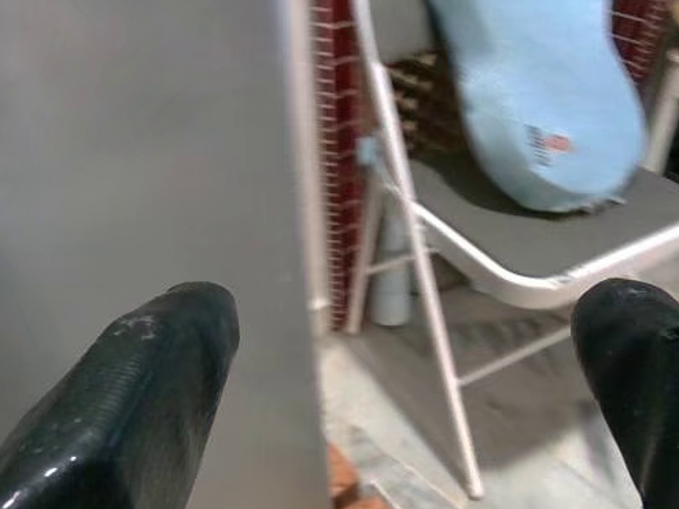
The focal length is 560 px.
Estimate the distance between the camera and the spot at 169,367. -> approx. 7.2 centimeters
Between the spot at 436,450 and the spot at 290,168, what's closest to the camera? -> the spot at 290,168
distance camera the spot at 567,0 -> approx. 77.3 centimeters
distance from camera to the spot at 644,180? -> approx. 84.2 centimeters
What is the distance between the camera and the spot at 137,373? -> approx. 6.7 centimeters
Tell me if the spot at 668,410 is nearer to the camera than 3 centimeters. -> no
